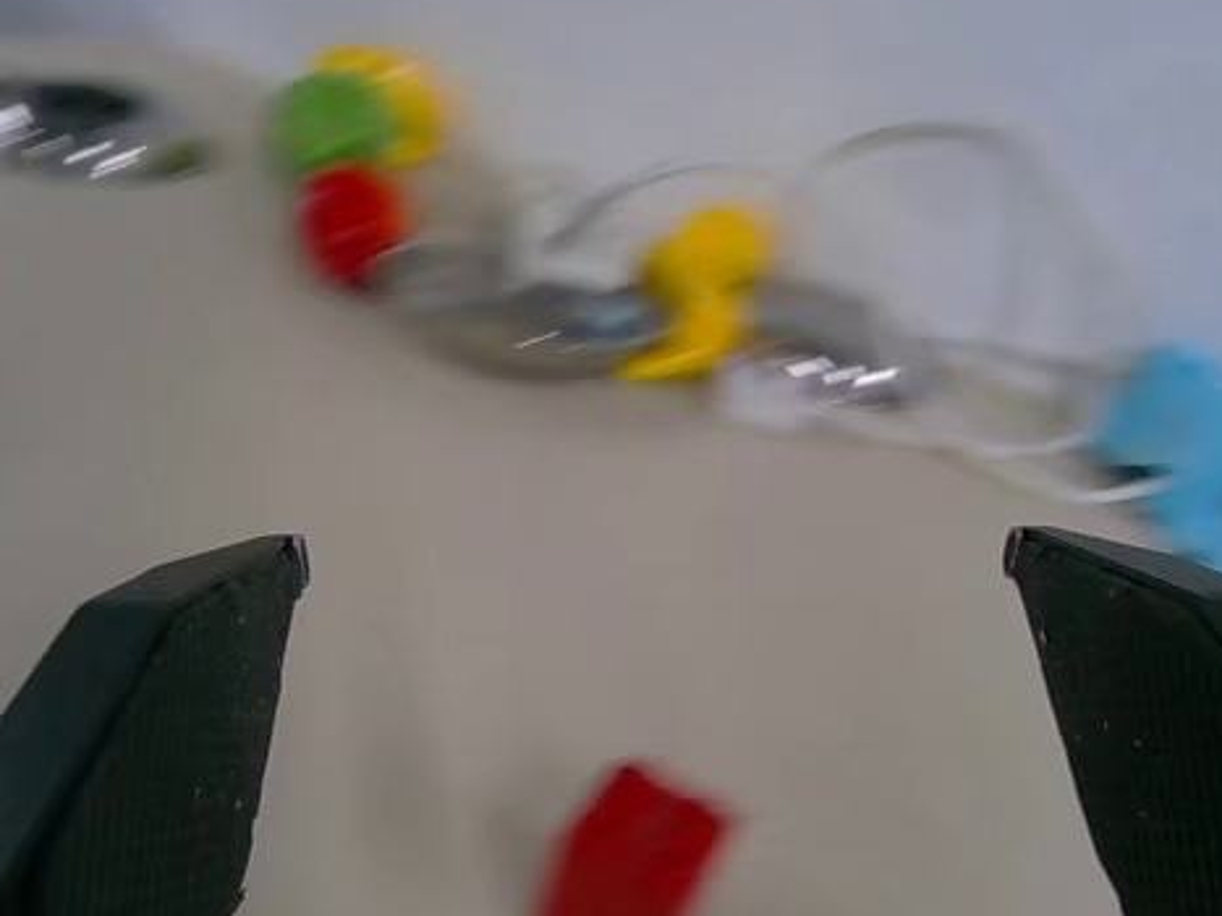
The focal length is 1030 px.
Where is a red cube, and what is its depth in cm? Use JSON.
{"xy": [631, 878], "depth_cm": 21.5}
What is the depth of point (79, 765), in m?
0.060
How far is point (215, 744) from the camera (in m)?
0.079
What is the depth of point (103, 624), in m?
0.072
